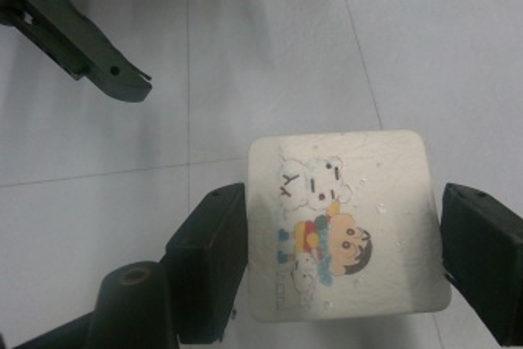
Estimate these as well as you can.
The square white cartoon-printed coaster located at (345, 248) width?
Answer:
4.8 cm.
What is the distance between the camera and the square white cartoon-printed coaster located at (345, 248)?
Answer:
8.6 cm.
